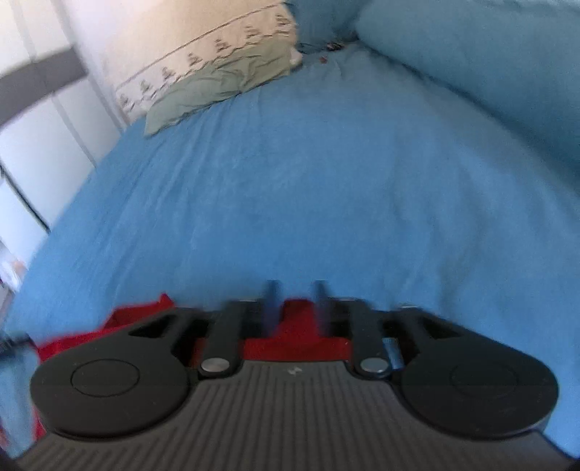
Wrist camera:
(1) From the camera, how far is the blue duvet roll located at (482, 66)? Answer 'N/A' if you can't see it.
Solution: approx. 24.5 centimeters
